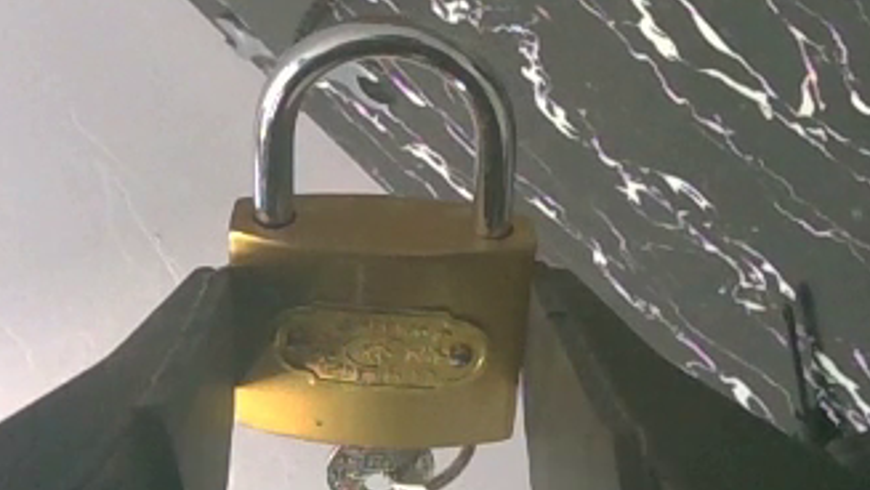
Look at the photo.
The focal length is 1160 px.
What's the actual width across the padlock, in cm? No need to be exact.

4 cm.

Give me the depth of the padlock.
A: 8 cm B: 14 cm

B: 14 cm

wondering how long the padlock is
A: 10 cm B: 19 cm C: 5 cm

C: 5 cm

